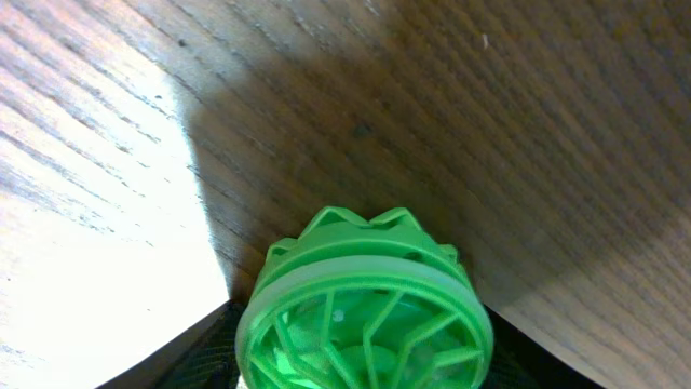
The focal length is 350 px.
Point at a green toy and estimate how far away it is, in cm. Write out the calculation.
Pixel: (365, 318)
Endpoints: (251, 298), (476, 298)
Size in pixels = 476 - 251 = 225 px
Physical size ≈ 4.2 cm
Depth = focal length · physical size / size in pixels = 350 · 4.2 / 225 = 6.5 cm
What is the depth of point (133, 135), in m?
0.071
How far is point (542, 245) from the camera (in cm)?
8.5
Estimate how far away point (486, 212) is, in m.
0.080
